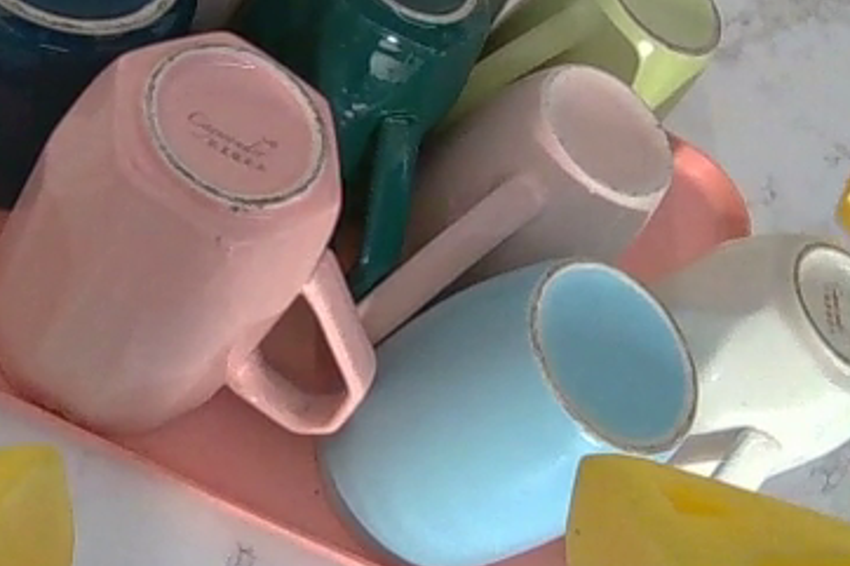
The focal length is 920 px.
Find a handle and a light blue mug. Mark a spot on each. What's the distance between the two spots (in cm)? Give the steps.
Handle: pixel (308, 414), depth ≈ 29.2 cm
Light blue mug: pixel (548, 367), depth ≈ 23.5 cm
Difference across the image ≈ 6.6 cm
Depth difference = 29.2 − 23.5 = 5.7 cm
Distance = √(difference across the image² + depth difference²) = √(6.6² + 5.7²) = 8.7 cm
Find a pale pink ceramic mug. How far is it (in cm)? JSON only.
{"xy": [172, 217], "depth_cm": 20.5}
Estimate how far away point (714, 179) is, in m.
0.469
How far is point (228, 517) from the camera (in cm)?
29.1
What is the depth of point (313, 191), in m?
0.220
